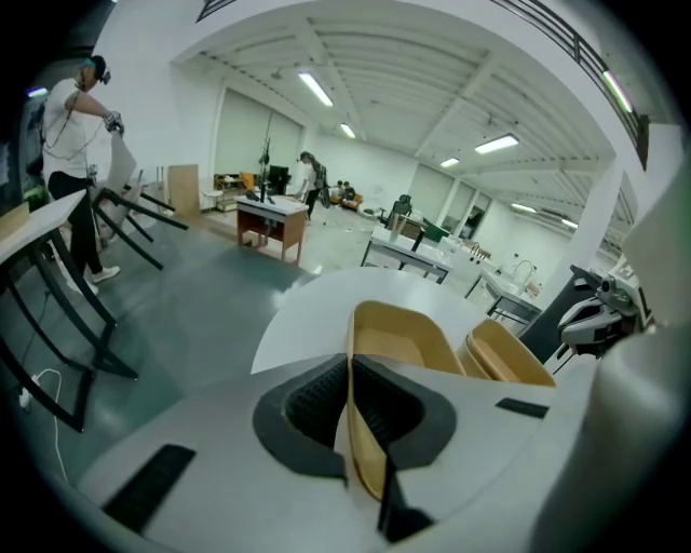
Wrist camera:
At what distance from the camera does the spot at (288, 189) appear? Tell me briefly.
4.79 meters.
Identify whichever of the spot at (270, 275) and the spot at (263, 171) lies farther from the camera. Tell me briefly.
That's the spot at (263, 171).
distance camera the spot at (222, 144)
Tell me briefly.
The spot at (222, 144) sits about 2.29 meters away.
